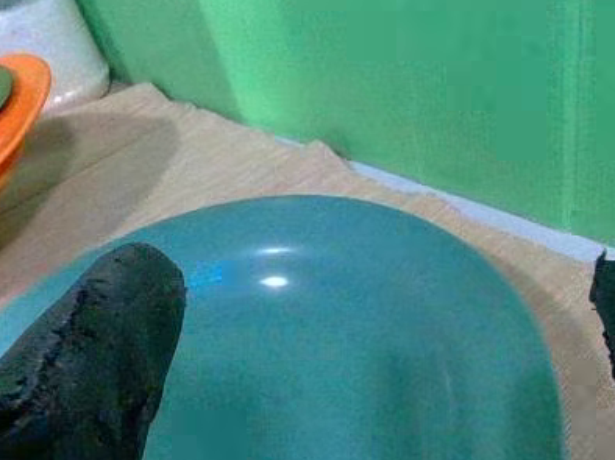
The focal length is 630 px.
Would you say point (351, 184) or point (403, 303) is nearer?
point (403, 303)

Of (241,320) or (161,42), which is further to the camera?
(161,42)

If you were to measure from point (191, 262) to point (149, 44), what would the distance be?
0.242m

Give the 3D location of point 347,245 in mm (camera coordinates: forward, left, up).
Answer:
(249, -16, -6)

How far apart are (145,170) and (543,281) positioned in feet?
0.821

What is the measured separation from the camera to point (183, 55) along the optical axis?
16.75 inches

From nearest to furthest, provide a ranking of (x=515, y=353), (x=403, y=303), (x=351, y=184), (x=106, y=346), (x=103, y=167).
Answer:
(x=106, y=346), (x=515, y=353), (x=403, y=303), (x=351, y=184), (x=103, y=167)

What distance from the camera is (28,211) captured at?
383mm

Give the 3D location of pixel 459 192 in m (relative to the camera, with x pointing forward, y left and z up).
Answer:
(0.290, -0.071, 0.017)

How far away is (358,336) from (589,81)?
12.0cm

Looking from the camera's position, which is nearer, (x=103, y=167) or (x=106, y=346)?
(x=106, y=346)

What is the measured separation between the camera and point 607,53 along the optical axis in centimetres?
20.0

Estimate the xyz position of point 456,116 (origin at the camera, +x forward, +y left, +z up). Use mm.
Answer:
(266, -64, 49)

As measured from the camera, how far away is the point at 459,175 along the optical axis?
28.3 cm

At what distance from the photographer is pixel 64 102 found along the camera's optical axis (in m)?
0.487

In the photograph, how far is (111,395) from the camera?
74 millimetres

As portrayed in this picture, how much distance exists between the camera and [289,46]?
33.2 centimetres

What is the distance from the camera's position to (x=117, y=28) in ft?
1.575

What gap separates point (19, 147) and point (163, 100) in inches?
6.59

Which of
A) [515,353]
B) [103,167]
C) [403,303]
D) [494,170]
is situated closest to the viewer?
[515,353]

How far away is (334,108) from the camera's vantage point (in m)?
0.331

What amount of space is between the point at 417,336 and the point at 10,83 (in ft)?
0.922
